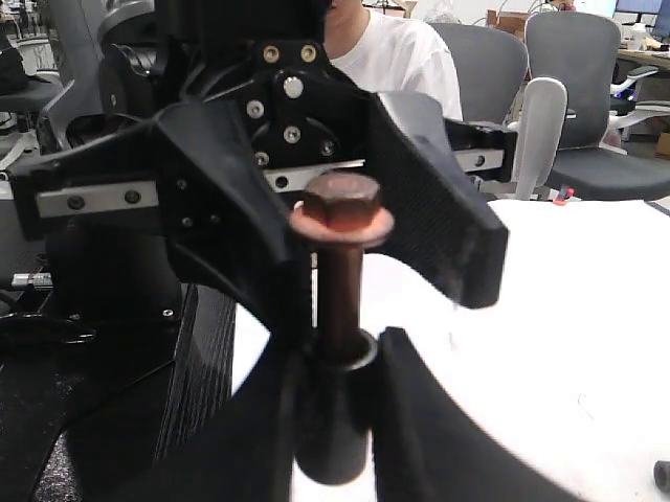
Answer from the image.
Does the camera see the spot at (604, 48) at a greater distance than the spot at (535, 229)?
[A] No [B] Yes

[B]

Tell me the distance from the camera to the spot at (523, 418).
[A] 6.6 cm [B] 20.3 cm [C] 35.7 cm [D] 11.5 cm

[C]

Are the camera and the spot at (647, 187) separated by more than 67 cm?
[A] No [B] Yes

[B]

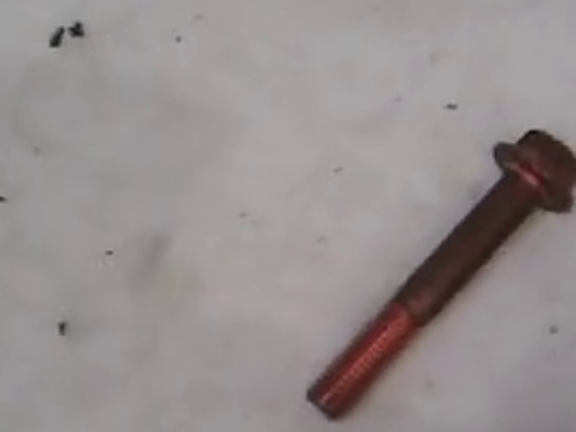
Tell me the distance from the camera to the spot at (176, 366).
[A] 39.2 cm [B] 70.9 cm [C] 21.7 cm [D] 12.0 cm

[C]

Are the camera and the spot at (463, 366) separated by more than 9.7 cm?
[A] No [B] Yes

[B]

